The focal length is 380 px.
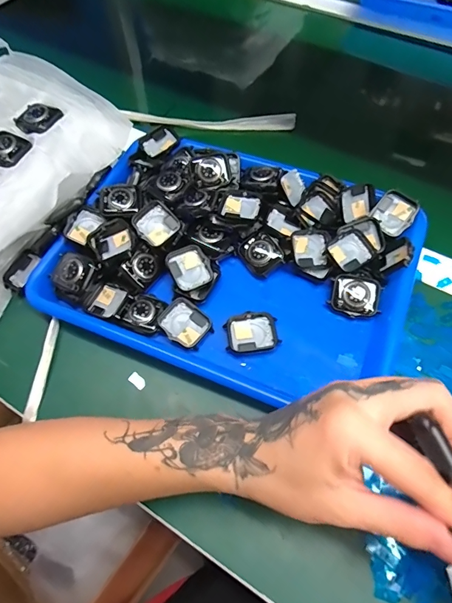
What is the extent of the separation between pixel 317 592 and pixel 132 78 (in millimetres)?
1018

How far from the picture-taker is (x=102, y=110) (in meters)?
0.41

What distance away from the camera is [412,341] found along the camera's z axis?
0.35 m

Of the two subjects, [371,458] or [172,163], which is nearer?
[371,458]

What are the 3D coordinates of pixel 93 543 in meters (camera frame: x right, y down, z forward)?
(-0.286, 0.524, 0.830)

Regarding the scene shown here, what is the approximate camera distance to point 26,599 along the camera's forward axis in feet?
2.64

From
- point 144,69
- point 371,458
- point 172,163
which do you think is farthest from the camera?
point 144,69

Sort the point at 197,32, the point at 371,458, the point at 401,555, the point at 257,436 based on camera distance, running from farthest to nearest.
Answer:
the point at 197,32 → the point at 401,555 → the point at 257,436 → the point at 371,458

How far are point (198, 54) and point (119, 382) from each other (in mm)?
796

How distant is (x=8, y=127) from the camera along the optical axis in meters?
0.39

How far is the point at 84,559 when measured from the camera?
2.707 feet

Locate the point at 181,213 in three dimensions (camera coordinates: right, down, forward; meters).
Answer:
(-0.045, -0.090, 0.391)

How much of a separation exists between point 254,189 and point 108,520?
79.5 cm

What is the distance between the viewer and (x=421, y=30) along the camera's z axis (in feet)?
1.95

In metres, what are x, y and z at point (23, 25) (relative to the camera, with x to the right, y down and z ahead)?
(-0.400, -0.545, 0.757)

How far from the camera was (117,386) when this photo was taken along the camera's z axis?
1.127 feet

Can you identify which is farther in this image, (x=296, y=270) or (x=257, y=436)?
(x=296, y=270)

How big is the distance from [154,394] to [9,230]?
0.20 meters

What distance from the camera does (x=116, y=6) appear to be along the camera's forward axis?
32.44 inches

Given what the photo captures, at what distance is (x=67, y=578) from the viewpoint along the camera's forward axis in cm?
81.5

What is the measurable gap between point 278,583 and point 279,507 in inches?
3.85

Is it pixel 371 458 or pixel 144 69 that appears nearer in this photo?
pixel 371 458

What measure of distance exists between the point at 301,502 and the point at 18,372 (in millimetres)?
320
